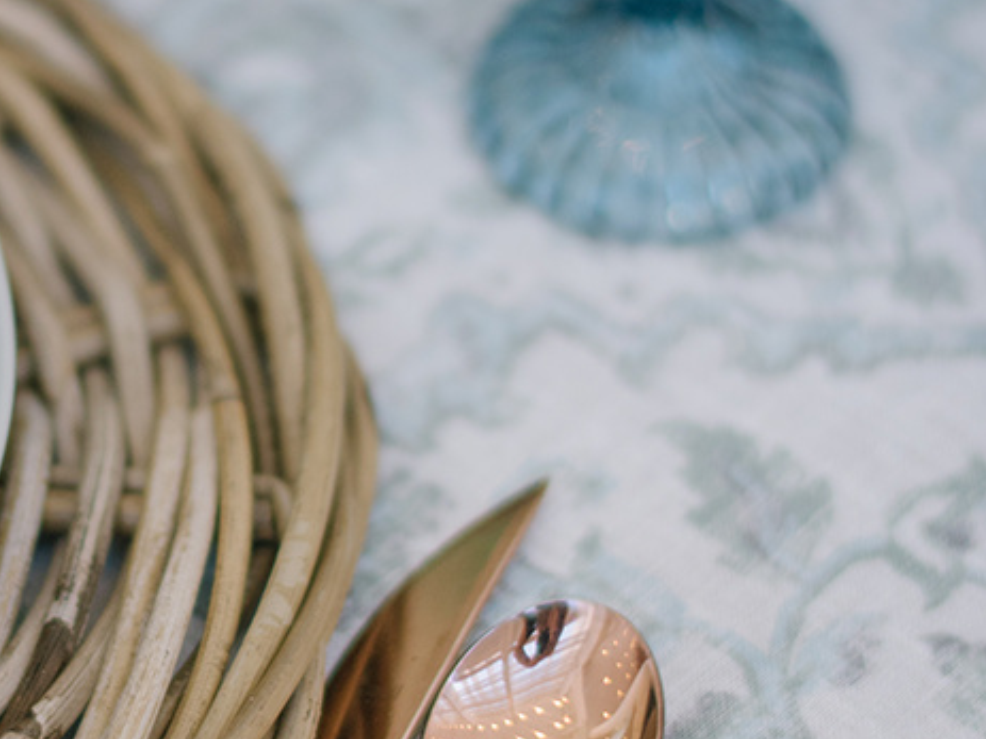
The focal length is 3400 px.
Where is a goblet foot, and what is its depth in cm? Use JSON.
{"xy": [659, 109], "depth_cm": 65.6}
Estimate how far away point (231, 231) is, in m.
0.632
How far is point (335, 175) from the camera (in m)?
0.673
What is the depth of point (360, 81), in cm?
69.3
